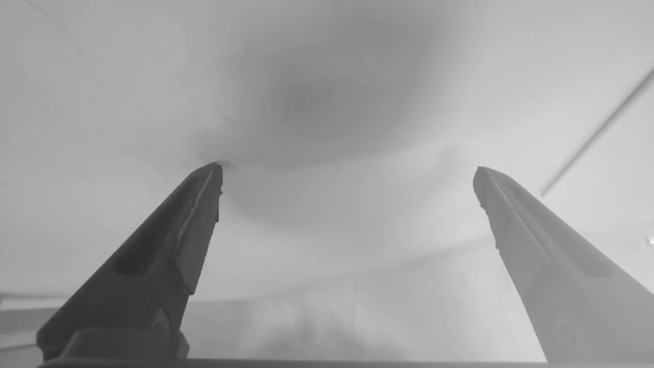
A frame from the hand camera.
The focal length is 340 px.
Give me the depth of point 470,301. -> Its depth is about 24.7 inches.
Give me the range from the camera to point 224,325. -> I'd say 31.4 inches.
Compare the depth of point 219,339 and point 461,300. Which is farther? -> I think point 219,339.
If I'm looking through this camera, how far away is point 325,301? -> The depth is 28.6 inches.
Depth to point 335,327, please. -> I'd say 27.6 inches.
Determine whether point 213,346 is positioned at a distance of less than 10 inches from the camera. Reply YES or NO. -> NO
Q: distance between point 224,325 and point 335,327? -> About 11.1 inches, straight-line.
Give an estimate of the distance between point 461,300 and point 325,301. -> Around 10.9 inches, point to point.
